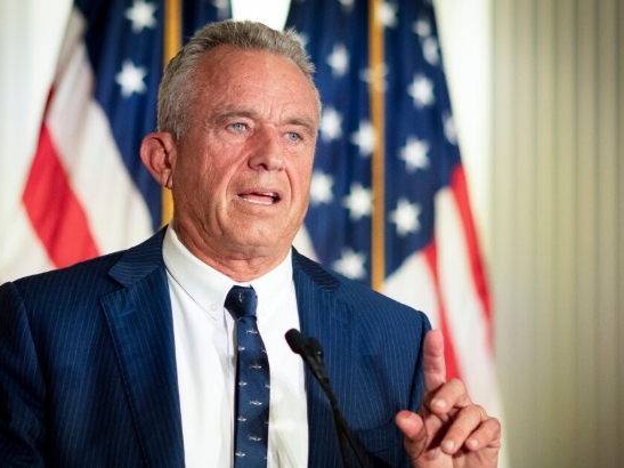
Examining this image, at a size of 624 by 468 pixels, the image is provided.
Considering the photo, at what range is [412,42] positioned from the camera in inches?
137

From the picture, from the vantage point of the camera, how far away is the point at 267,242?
5.52 ft

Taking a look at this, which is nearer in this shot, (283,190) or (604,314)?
(283,190)

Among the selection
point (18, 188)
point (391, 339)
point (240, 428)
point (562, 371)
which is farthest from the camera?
point (562, 371)

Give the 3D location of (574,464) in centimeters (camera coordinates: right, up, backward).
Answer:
(119, -104, -357)

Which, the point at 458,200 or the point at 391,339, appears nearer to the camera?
the point at 391,339

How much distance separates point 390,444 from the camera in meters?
1.69

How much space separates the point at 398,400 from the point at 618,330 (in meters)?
2.26

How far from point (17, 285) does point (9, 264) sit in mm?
1410

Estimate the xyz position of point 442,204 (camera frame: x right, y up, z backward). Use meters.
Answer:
(0.57, 0.13, -3.45)

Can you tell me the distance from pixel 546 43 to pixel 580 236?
92 cm

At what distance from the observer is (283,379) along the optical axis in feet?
5.55

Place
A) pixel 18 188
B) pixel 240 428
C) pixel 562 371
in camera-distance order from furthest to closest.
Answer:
pixel 562 371 > pixel 18 188 > pixel 240 428

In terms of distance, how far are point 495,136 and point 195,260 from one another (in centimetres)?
220

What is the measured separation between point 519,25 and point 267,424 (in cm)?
270

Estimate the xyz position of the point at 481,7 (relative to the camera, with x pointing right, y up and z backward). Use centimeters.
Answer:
(79, 105, -363)

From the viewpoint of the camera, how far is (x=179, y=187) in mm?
1825

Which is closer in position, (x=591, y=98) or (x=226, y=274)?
(x=226, y=274)

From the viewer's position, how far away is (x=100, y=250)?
3093 millimetres

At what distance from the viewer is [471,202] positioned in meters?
3.53

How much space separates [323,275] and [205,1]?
1.77 metres

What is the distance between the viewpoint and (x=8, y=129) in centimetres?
306

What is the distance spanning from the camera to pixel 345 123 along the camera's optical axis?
11.0 feet
